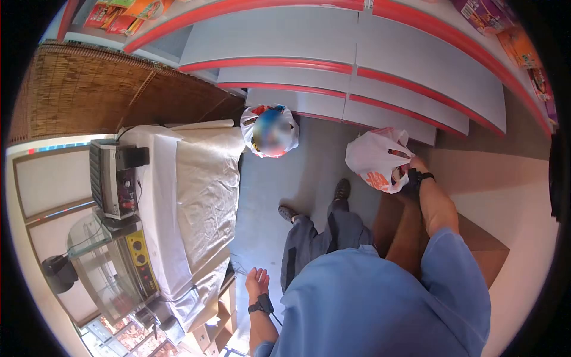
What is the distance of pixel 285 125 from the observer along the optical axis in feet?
3.589

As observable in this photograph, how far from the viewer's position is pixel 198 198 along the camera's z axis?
0.965m

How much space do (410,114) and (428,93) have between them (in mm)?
165

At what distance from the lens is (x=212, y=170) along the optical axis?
1043 mm

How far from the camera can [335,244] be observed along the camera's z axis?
19.81 inches

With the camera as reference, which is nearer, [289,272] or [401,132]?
[289,272]

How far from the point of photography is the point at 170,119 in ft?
3.393

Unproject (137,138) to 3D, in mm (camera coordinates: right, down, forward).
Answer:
(-662, -168, 612)

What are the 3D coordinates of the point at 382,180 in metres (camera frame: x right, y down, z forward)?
(0.489, 0.027, 0.821)

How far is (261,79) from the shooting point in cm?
84.6

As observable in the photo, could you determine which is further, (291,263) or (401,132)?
(401,132)

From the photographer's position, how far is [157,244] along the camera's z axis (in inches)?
27.08

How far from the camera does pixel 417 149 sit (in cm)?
110.2

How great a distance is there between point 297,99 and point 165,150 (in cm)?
85.3

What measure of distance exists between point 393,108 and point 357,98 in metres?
0.179

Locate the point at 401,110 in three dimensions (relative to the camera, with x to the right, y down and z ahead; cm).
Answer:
(54.0, -29.8, 68.0)

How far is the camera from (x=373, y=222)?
1226 millimetres

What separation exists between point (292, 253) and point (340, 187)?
0.793m

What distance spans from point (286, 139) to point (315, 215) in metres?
0.613

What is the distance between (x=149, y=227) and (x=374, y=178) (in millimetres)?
1138
